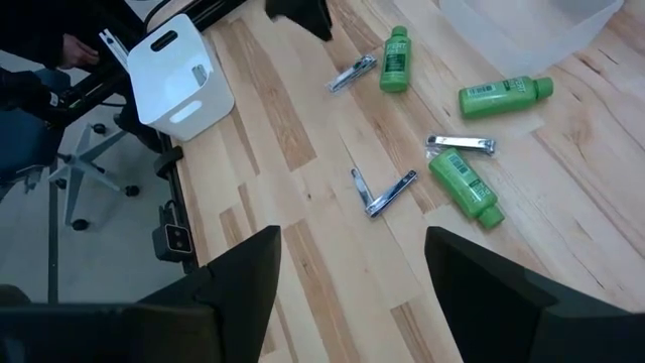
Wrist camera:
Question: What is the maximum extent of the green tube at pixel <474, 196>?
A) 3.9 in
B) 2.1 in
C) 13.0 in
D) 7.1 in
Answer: A) 3.9 in

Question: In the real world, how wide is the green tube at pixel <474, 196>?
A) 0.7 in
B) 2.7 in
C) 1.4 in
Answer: C) 1.4 in

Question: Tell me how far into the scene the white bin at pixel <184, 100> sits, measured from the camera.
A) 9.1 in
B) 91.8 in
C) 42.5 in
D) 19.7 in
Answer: D) 19.7 in

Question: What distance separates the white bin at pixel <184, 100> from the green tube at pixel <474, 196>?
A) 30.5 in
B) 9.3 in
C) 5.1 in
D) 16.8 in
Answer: D) 16.8 in

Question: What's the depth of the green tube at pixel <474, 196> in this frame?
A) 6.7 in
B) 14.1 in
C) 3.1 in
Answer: B) 14.1 in

